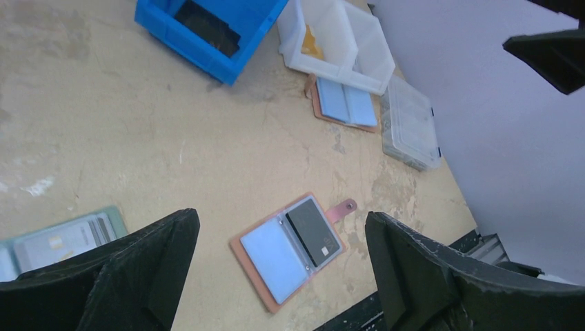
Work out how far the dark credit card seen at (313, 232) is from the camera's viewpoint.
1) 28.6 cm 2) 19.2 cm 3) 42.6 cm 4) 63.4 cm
3
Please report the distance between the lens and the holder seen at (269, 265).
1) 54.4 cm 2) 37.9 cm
2
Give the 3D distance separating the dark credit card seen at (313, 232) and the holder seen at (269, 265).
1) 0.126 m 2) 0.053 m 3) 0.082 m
3
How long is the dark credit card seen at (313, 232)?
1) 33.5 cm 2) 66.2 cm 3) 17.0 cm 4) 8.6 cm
4
